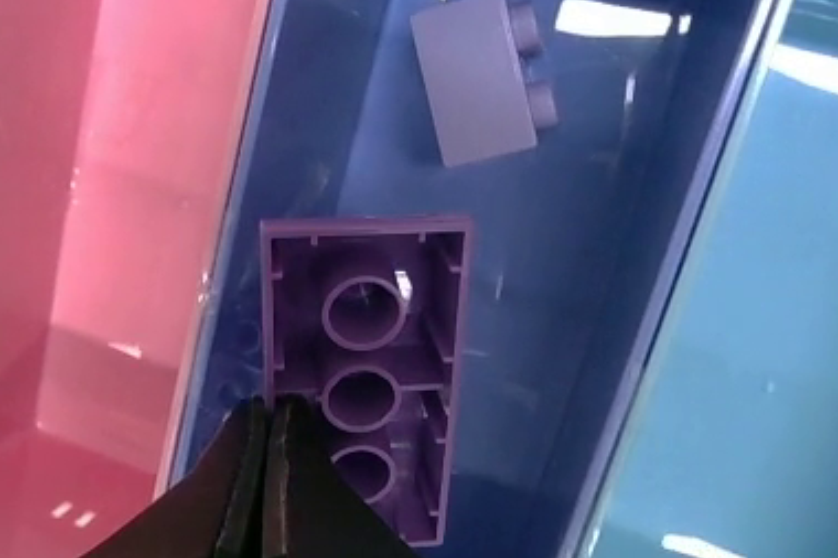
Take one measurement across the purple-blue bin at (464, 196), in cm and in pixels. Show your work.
Actual size: about 7.3 cm
Endpoints: (243, 148), (684, 245)
Size in the image = sqrt((684 - 243)^2 + (245 - 148)^2) = 452 px
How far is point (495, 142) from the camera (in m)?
0.174
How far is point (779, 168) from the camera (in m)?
0.187
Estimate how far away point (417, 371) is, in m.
0.139
